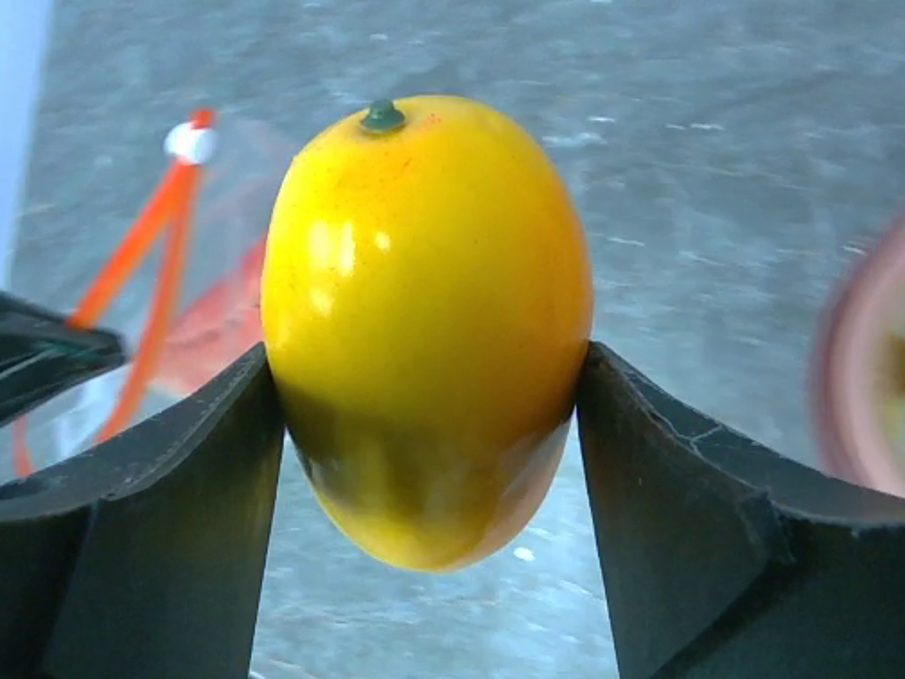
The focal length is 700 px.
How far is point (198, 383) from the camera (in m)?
0.570
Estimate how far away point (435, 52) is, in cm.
48.6
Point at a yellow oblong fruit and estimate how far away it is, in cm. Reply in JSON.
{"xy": [424, 306], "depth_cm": 11.4}
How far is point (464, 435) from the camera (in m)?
0.122
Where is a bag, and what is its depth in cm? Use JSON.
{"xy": [216, 313], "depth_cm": 57.0}
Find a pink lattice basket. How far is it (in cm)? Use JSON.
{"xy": [864, 379], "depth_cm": 33.1}
